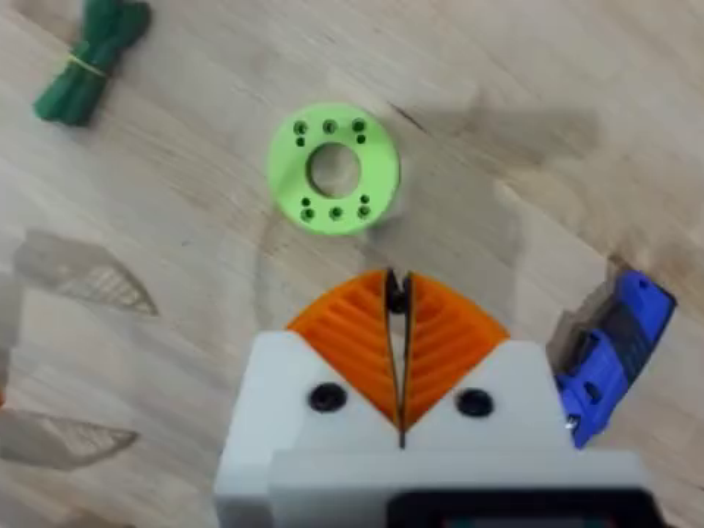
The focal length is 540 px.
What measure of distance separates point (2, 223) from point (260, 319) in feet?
0.629

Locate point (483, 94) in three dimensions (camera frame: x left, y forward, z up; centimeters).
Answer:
(-9.1, 36.5, 11.8)

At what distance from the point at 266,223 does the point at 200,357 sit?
0.115 metres

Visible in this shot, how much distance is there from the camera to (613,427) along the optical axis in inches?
16.39

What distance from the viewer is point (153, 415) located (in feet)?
1.394

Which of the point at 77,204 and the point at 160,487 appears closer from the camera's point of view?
the point at 77,204

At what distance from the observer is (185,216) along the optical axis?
1.281 ft

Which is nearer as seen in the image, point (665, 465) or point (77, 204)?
point (77, 204)

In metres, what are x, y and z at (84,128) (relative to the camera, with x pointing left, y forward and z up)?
(0.183, 0.379, 0.093)

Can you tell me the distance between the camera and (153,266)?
0.399m

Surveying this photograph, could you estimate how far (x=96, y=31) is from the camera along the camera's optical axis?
343 mm

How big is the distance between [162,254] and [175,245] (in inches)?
0.47

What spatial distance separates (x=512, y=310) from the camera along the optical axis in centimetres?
39.8

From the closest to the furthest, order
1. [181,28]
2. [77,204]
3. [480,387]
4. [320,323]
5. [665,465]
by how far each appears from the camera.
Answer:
[480,387]
[320,323]
[181,28]
[77,204]
[665,465]

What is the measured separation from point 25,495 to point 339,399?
0.419m

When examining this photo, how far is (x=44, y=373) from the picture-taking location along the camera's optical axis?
42.0 cm

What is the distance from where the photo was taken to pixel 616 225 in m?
0.382

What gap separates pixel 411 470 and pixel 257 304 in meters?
0.312

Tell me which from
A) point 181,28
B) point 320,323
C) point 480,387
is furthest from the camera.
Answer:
point 181,28

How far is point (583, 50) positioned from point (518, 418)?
1.035ft

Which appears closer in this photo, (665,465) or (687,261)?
(687,261)

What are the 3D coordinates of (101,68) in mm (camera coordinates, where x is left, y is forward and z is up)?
(161, 357, 127)

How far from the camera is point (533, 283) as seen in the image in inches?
15.50
